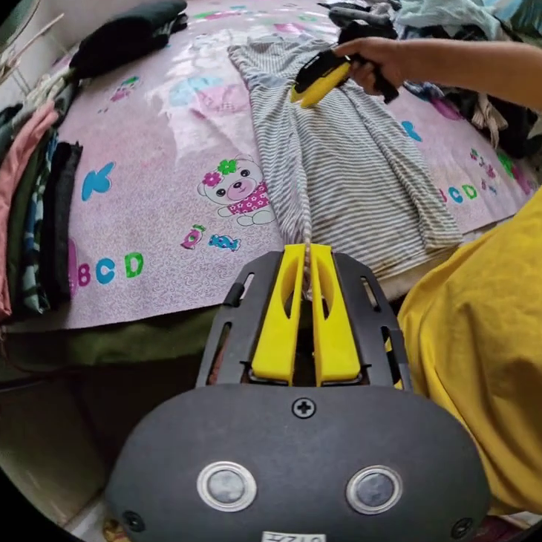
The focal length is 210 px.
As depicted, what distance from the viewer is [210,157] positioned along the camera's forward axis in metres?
0.382

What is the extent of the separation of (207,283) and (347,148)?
1.284ft

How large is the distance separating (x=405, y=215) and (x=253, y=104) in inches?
16.93

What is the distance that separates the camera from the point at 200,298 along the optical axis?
0.331 meters

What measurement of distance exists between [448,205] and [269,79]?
1.849 feet

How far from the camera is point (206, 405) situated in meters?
0.053

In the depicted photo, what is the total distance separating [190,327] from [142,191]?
286mm

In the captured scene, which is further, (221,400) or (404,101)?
(404,101)

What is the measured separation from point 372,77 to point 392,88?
3.7 centimetres

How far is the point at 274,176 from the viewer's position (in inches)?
14.23

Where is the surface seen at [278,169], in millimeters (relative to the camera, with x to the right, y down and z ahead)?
(11, -186, 356)

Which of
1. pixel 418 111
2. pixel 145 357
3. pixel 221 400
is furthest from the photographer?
pixel 418 111

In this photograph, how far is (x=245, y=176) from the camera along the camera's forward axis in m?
0.373

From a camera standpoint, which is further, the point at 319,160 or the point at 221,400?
the point at 319,160

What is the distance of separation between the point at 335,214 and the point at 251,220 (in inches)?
5.81

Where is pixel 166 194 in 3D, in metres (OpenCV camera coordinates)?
(-0.208, -0.144, 0.366)

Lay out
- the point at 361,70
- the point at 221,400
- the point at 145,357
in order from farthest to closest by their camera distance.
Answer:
the point at 145,357, the point at 361,70, the point at 221,400

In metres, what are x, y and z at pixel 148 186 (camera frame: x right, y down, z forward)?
(-0.259, -0.165, 0.371)

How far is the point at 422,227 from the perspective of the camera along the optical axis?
0.338m

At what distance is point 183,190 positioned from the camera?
36.7cm

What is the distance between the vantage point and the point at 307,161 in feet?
1.162

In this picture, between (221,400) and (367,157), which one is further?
(367,157)

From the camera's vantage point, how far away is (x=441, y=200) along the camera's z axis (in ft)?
1.147
